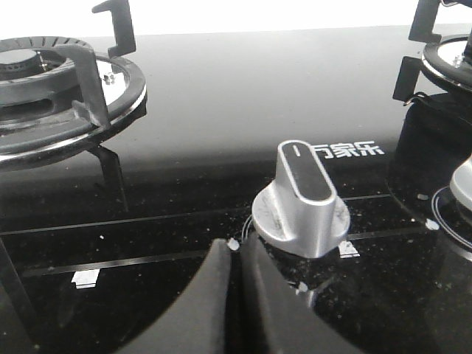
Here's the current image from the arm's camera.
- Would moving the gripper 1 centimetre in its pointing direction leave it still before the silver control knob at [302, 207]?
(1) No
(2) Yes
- (2) Yes
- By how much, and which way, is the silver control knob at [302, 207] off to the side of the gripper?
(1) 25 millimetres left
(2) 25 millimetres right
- (2) 25 millimetres right
